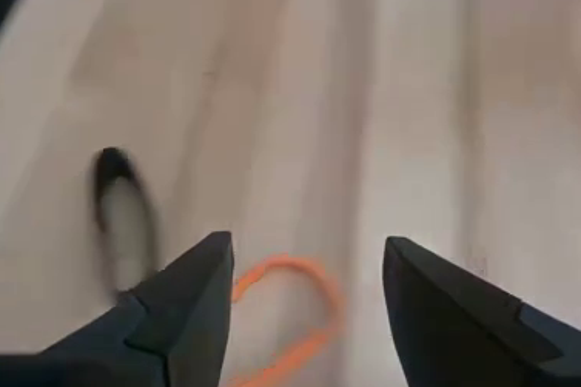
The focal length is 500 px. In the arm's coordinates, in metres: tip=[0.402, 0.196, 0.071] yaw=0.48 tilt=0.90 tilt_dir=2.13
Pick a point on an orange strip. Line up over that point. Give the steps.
Orange strip: pixel (265, 380)
Where the gripper would land: (316, 332)
Gap right in the picture: about -0.018 m
Gap up in the picture: about -0.015 m
Picture right, in the arm's axes = (cos(yaw), sin(yaw)) = (cos(0.48), sin(0.48)) = (0.887, 0.462)
Picture up, in the arm's axes = (-sin(yaw), cos(yaw)) = (-0.462, 0.887)
Move = gap right * picture right + gap up * picture up = -0.018 * (0.887, 0.462) + (-0.015) * (-0.462, 0.887) = (-0.009, -0.022) m
Target = tip + move = (0.402, 0.196) + (-0.009, -0.022) = (0.393, 0.174) m
Length of the move = sqrt((-0.009)^2 + (-0.022)^2) = 0.024 m
Lined up to begin with (within 0.02 m)? 0.024 >= 0.02, so no
